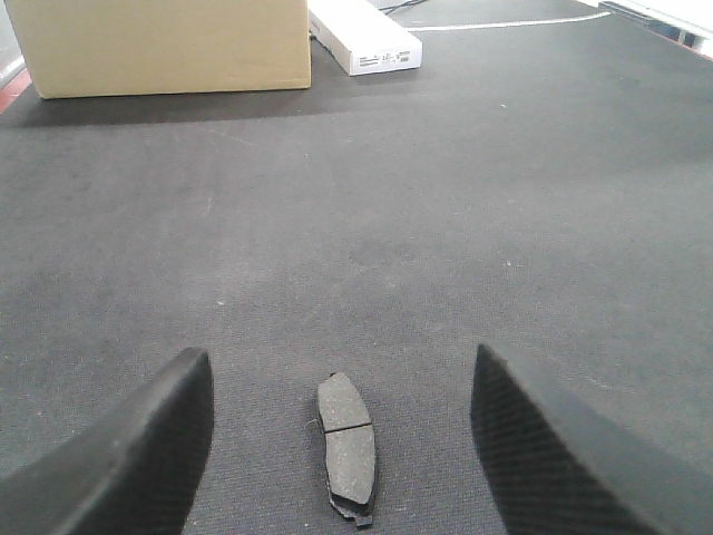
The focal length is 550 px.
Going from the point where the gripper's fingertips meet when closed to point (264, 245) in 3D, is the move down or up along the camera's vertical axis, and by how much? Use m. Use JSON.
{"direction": "up", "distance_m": 0.028}

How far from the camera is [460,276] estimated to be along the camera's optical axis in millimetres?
526

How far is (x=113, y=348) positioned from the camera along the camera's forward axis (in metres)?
0.457

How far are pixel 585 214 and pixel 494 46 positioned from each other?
0.652m

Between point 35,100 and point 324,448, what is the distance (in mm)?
837

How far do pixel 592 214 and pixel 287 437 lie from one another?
16.60 inches

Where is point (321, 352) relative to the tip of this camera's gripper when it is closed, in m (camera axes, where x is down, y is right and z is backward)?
(0.059, -0.019, -0.328)

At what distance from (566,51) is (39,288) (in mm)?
1017

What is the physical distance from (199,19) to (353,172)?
394 millimetres

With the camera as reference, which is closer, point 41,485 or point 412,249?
point 41,485

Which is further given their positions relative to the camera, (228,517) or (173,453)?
(228,517)

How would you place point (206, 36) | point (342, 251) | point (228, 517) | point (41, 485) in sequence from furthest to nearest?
point (206, 36) > point (342, 251) > point (228, 517) > point (41, 485)

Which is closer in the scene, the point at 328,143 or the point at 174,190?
the point at 174,190

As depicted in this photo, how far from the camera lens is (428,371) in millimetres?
431

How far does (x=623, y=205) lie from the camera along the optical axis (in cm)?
62.7

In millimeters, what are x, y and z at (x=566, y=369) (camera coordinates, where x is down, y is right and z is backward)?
(98, 173, -431)

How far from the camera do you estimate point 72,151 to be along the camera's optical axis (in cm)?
76.8

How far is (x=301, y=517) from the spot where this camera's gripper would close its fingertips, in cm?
26.0

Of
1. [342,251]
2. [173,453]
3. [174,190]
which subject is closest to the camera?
[173,453]

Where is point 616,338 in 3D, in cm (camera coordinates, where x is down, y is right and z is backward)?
(7.8, 22.4, -45.7)

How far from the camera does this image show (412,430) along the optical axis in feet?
1.273

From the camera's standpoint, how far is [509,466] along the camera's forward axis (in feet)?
0.330

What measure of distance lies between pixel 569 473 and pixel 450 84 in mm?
951

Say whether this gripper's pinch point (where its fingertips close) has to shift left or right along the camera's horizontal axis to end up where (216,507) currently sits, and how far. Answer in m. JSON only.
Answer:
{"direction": "left", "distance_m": 0.080}

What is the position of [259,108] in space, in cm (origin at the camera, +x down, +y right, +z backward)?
(-21.8, -13.7, -88.8)

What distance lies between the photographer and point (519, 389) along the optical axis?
0.095 meters

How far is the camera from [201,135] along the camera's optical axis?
0.805 meters
